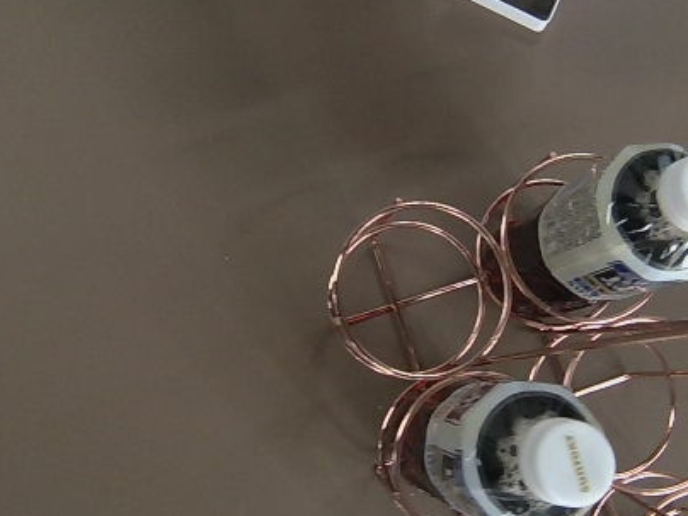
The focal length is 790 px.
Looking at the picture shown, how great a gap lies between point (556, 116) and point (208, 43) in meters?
0.22

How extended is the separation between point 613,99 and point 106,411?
1.160 ft

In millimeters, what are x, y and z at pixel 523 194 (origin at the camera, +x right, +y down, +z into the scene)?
(109, -38, 473)

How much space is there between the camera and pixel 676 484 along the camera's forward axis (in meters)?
0.44

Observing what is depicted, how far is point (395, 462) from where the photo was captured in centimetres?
44.6

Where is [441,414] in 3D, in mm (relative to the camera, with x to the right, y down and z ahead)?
(47, 75, 377)

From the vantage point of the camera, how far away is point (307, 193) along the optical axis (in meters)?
0.48

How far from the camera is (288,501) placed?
1.471 ft

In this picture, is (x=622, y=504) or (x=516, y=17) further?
(x=516, y=17)

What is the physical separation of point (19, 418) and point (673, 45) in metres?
0.45

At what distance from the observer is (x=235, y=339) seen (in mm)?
463

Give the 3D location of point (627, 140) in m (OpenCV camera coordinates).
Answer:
(0.174, -0.072, 0.476)

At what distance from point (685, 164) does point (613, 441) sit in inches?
7.64

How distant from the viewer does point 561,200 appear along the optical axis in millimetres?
399

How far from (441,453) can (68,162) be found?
0.923 ft

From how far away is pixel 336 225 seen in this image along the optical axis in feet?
1.55

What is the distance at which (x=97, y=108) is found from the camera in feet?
1.59

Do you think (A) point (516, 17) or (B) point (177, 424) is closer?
(B) point (177, 424)

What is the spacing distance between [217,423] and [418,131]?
8.19 inches

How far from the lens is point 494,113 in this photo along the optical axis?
0.48 m

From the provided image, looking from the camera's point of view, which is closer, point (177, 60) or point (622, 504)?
point (622, 504)
